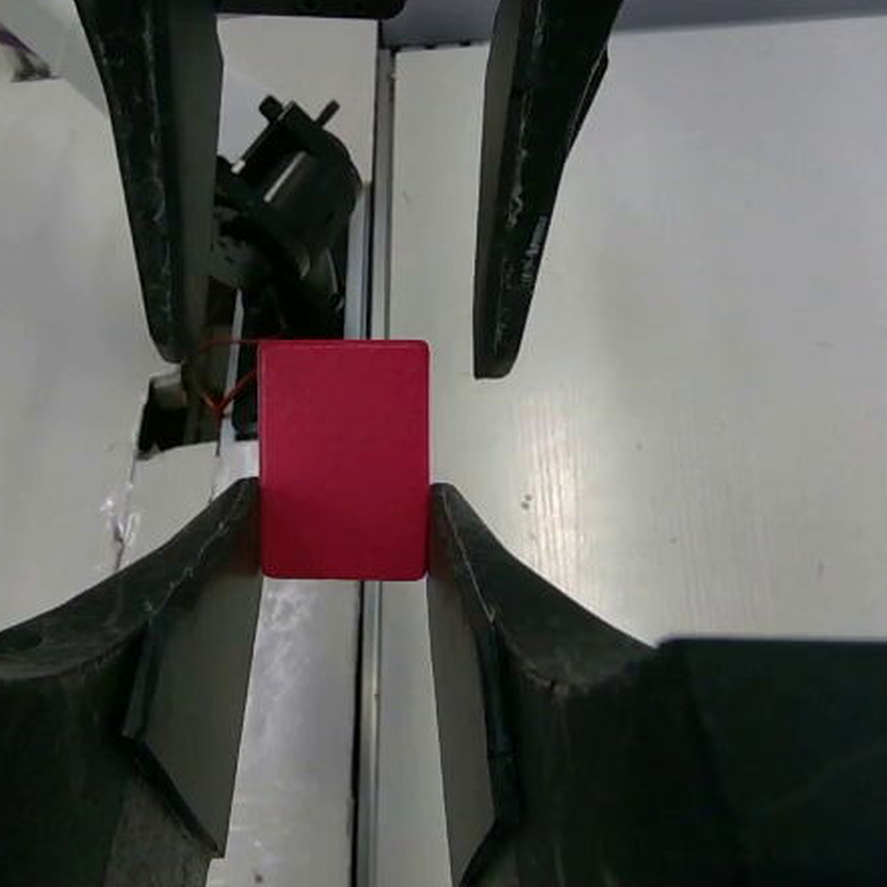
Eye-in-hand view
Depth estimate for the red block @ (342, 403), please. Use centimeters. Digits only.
13.7
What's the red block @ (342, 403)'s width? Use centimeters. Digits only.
2.9
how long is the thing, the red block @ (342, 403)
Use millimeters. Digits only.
41
